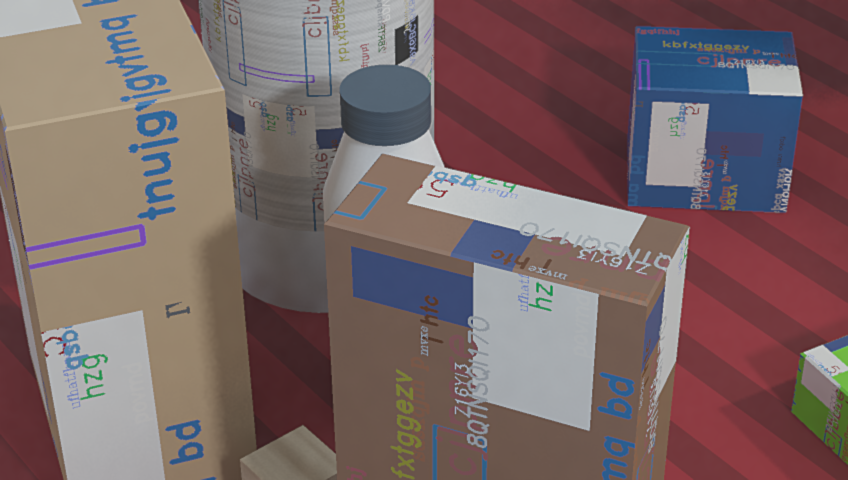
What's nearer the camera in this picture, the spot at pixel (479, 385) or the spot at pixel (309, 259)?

spot at pixel (479, 385)

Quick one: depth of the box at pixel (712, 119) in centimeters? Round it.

72

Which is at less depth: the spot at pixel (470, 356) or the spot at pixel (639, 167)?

spot at pixel (470, 356)

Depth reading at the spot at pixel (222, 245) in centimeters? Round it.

55

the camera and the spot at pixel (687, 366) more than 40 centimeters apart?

Yes.

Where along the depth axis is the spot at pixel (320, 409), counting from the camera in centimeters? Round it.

64

